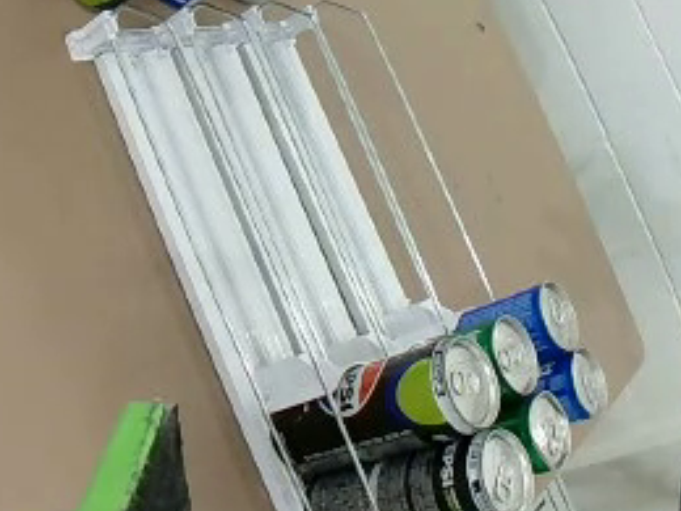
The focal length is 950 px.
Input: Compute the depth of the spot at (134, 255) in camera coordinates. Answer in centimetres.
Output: 56.6
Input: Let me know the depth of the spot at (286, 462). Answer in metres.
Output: 0.591
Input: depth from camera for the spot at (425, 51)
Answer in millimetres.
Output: 948
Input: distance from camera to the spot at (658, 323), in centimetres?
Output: 203.6
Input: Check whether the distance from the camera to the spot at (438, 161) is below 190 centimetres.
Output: yep
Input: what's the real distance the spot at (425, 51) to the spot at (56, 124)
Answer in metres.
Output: 0.493
